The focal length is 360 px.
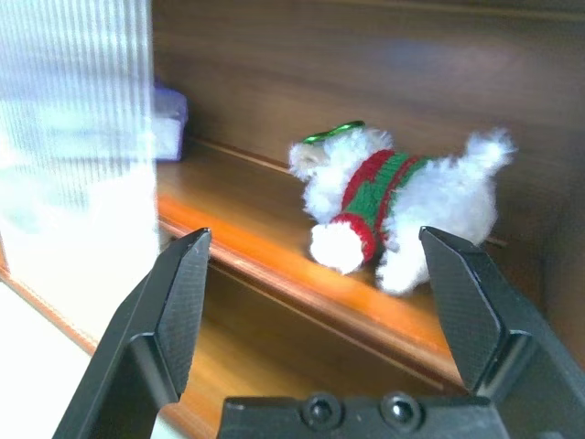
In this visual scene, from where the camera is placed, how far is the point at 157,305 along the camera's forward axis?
0.240 ft

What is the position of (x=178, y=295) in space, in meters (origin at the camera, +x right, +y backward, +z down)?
(-0.026, -0.081, 0.017)

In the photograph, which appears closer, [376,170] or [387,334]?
[387,334]

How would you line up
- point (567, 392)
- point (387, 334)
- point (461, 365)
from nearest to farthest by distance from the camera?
point (567, 392) < point (461, 365) < point (387, 334)

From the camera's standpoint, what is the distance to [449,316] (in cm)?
9.4

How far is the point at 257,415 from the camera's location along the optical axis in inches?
2.45

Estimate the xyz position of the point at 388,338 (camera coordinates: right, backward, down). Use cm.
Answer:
(4.9, -18.3, 6.1)

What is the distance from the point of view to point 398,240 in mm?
211

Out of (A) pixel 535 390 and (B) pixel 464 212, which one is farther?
(B) pixel 464 212

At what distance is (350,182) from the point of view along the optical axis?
0.868ft

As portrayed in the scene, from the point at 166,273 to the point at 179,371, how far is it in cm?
2.2

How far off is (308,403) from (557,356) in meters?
0.05

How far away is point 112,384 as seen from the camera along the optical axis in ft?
0.20

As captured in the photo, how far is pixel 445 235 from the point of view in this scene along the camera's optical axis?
104 mm

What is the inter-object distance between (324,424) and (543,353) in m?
0.04

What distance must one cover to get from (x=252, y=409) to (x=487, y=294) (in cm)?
5.3

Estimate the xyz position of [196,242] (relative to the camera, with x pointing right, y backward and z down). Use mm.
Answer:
(-26, -97, 6)

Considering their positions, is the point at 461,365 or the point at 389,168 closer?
the point at 461,365

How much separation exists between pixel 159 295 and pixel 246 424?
0.03m

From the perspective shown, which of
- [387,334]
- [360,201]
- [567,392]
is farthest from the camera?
[360,201]

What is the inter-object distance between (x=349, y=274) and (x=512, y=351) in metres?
0.16

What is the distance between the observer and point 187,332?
8.4cm

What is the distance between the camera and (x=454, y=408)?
63mm
